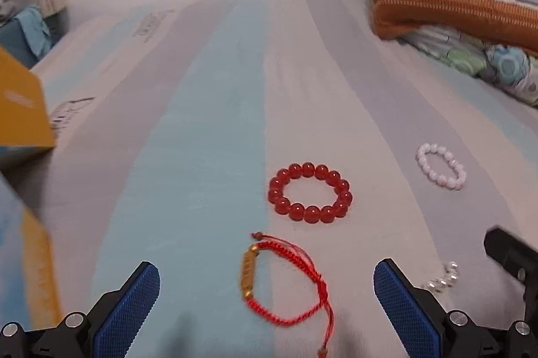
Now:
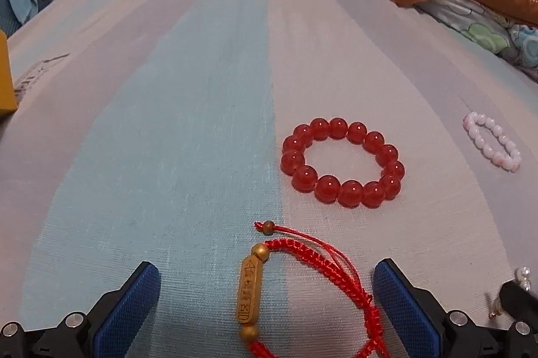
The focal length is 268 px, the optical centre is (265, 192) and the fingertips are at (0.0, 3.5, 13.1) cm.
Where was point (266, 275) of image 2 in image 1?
[257, 263]
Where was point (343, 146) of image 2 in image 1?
[311, 182]
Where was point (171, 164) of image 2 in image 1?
[196, 197]
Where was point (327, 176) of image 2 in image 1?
[296, 204]
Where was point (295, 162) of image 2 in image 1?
[276, 195]
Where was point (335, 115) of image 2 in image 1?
[307, 160]
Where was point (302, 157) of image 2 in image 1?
[281, 192]
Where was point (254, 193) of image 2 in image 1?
[250, 215]
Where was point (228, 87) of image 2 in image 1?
[233, 137]
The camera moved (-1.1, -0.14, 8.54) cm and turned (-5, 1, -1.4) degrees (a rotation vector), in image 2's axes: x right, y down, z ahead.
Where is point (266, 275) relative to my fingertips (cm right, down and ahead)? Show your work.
Match in image 1: (257, 263)
Lens distortion: small
Without the rotation = (257, 263) rotated by (5, -1, 1.4) degrees = (251, 238)
Parallax in y = 238 − 275 = -37 px
Pixels from centre = 238 − 192 = 46 px
Depth = (focal length × move down − pixels from centre × move ahead) ÷ parallax = (268 × (-0.14) − 46 × 8.54) ÷ (-37) = (-37.52 − 392.84) ÷ (-37) = -430.36 ÷ (-37) = 11.6 cm
Right of the camera = (x − centre x) × depth ÷ focal length = (266 − 265) × 11.6 ÷ 268 = 0.0 cm
Down from the camera = (y − centre y) × depth ÷ focal length = (275 − 192) × 11.6 ÷ 268 = 3.6 cm
From the fingertips = (right, down, depth) − fingertips = (0.0, 3.6, 11.6) − (0.0, 3.5, 13.1) = (0.0, 0.1, -1.5) cm
Would the fingertips close on that exact spot? yes
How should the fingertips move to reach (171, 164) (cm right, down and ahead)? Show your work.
Match in image 1: (196, 197)
Lens distortion: too large to triangulate
Depth ≈ 15.5 cm
Right of the camera ≈ -5.8 cm
Down from the camera ≈ -1.7 cm
From the fingertips = (right, down, depth) − fingertips = (-5.8, -1.7, 15.5) − (0.0, 3.5, 13.1) = (-5.8, -5.2, 2.4) cm
Would the fingertips close on that exact spot? no
